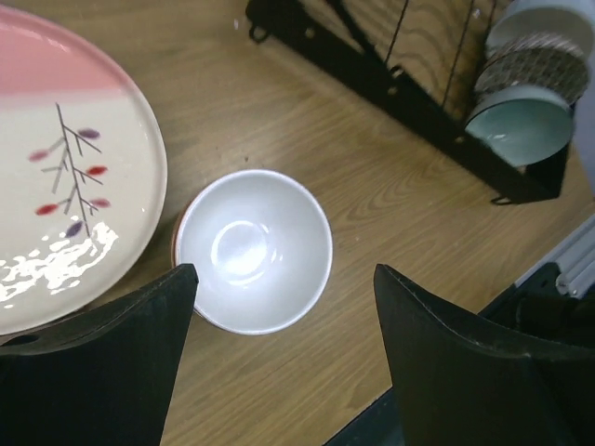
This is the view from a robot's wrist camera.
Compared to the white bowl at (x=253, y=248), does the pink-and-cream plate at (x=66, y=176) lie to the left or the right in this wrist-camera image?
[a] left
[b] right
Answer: [a]
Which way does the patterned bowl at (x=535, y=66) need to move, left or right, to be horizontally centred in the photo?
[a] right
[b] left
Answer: [b]
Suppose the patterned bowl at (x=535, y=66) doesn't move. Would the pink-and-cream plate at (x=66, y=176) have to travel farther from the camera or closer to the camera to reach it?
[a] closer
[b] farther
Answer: [b]
